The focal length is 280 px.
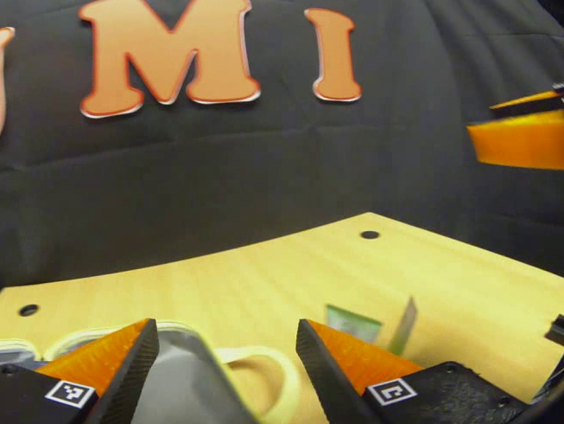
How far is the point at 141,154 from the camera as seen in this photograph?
0.510 metres

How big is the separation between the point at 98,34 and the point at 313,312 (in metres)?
0.740

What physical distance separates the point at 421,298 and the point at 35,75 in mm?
906

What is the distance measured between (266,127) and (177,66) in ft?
0.837

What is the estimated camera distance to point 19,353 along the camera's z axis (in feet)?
0.696

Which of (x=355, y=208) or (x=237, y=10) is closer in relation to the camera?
(x=237, y=10)

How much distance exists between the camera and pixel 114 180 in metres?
0.504

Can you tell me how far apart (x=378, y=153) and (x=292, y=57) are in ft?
1.325

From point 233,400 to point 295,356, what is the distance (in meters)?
0.130

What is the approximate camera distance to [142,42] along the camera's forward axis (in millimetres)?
406

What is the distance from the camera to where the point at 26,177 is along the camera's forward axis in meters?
0.401

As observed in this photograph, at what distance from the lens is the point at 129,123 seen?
0.472 meters

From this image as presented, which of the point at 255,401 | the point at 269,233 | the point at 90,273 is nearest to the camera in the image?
the point at 255,401

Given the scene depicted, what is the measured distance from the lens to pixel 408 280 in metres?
0.512

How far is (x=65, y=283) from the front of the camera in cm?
52.1

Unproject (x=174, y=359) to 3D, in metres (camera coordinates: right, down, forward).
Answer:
(-0.140, 0.241, 0.320)

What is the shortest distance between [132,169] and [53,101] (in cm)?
24.7

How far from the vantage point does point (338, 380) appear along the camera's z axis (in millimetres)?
80

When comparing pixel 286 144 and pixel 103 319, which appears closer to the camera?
pixel 103 319

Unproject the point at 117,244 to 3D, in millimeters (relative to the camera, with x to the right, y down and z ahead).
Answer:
(-384, 90, 563)

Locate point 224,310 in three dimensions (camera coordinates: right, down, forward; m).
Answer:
(-0.100, 0.205, 0.471)

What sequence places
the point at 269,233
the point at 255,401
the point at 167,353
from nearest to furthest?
the point at 255,401, the point at 167,353, the point at 269,233
